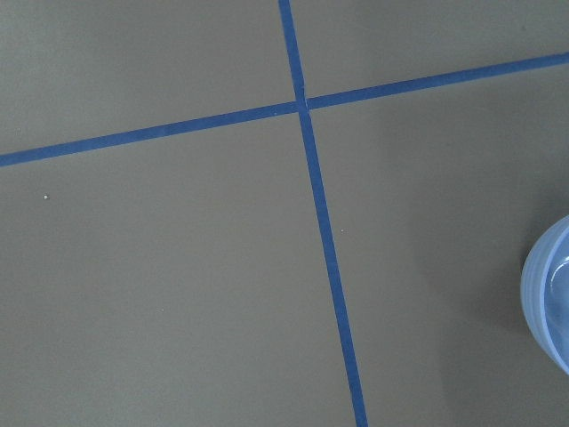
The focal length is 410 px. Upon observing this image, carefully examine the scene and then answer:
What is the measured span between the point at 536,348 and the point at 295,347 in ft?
0.696

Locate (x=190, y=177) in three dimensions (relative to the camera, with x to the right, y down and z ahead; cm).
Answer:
(-8.2, -3.3, 36.0)

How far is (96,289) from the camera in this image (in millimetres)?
359

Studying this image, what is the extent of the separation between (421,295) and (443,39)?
0.225 m

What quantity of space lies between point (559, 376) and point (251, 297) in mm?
281

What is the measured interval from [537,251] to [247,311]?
24.6cm

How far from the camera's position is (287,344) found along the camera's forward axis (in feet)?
1.181

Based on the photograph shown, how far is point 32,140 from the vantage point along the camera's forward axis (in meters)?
0.359

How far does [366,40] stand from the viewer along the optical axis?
36.1 cm

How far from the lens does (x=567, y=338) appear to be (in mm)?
346

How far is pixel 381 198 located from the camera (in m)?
0.361

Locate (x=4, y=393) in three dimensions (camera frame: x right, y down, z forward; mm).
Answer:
(-244, 156, 358)

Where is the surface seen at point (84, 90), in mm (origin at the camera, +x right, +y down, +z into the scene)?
(-175, -109, 359)

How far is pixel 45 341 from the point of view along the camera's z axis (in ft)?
1.175

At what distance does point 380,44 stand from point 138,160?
23.5 cm

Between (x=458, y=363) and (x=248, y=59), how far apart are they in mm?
323

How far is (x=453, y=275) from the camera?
361mm

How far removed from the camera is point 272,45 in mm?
361
